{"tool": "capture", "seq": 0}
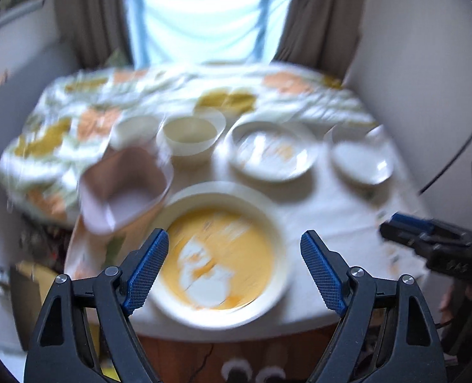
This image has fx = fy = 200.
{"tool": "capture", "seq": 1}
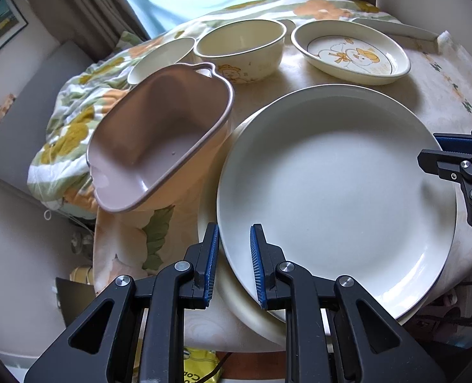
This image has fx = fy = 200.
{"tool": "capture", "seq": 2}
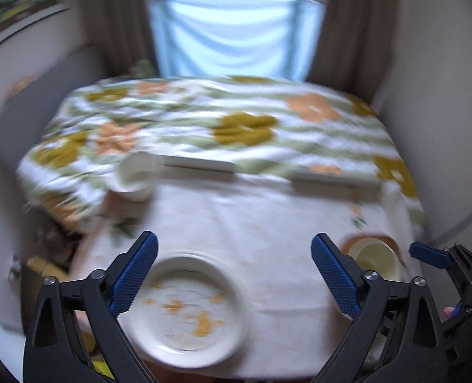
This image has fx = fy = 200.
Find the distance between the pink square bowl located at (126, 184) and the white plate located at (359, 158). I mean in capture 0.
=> 48.8 cm
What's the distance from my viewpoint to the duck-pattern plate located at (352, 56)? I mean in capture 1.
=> 19.1 cm
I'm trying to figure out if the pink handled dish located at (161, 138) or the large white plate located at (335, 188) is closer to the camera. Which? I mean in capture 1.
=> the large white plate
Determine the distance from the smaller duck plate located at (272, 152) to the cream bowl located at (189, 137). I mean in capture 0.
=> 16.2 cm
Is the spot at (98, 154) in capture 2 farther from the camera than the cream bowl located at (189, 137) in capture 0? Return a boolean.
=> true
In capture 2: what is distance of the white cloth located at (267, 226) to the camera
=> 34.5 cm
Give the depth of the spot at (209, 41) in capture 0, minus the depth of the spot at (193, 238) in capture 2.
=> 78.4 cm
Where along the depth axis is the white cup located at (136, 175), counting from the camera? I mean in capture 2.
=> 39.4 cm
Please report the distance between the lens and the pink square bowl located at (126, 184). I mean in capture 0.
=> 30.5 cm
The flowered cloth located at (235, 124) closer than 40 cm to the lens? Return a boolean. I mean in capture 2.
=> false
